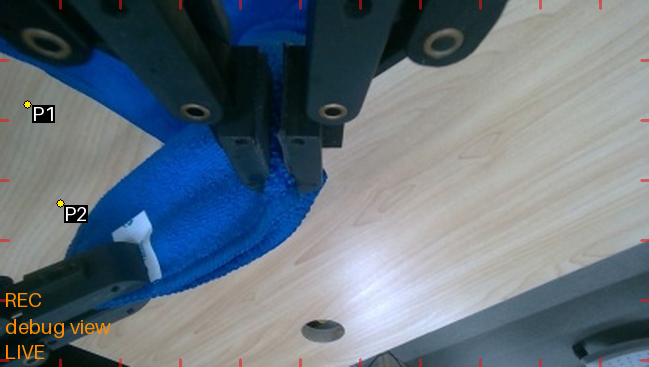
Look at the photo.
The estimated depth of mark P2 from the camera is 28cm.
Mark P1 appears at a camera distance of 22cm.
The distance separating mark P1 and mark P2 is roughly 9cm.
